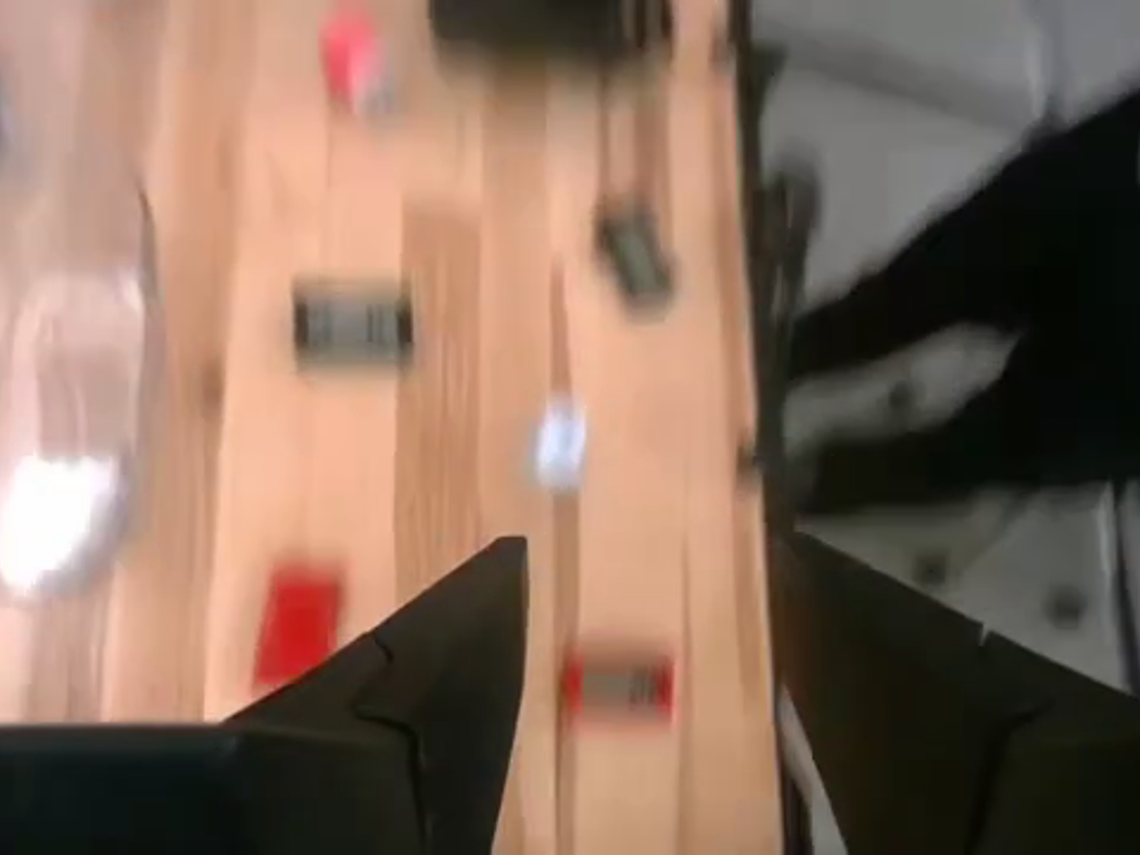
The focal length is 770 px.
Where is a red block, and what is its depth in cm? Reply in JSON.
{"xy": [300, 623], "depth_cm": 39.1}
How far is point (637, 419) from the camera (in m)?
0.48
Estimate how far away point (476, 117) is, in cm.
48.4
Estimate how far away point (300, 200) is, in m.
0.44
